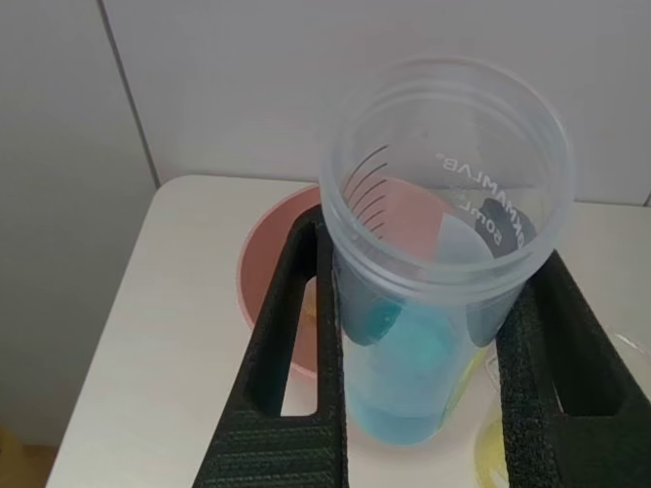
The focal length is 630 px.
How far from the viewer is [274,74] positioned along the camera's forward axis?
0.434 m

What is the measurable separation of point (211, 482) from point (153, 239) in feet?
1.429

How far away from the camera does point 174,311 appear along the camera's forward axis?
17.87 inches

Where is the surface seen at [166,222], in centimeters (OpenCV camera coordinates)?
(-12.4, -1.7, 49.9)

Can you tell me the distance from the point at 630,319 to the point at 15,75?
0.471 m

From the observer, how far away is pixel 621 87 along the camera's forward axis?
0.409m

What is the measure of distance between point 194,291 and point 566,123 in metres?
0.294

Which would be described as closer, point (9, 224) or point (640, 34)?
point (640, 34)

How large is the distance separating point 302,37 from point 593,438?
37.2 cm

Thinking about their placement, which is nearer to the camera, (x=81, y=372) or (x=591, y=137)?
(x=591, y=137)

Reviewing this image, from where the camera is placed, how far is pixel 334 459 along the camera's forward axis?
0.074m

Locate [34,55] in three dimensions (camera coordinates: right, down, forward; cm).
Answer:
(-19.9, -13.0, 44.1)

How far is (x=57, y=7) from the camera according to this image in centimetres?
40.8

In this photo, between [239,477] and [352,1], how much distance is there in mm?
357

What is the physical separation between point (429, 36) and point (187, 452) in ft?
0.987

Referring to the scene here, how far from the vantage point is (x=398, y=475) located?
1.241ft

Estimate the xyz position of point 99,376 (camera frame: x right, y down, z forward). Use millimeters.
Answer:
(-150, 88, 426)

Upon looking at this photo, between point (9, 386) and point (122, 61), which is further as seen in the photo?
point (9, 386)

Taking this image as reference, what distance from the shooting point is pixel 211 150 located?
502 millimetres

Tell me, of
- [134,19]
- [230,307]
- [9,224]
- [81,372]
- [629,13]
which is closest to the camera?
[629,13]

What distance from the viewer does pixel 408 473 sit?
379 millimetres

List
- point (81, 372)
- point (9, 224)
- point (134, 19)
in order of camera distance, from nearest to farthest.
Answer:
point (134, 19) < point (9, 224) < point (81, 372)

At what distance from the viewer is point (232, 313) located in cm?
45.2
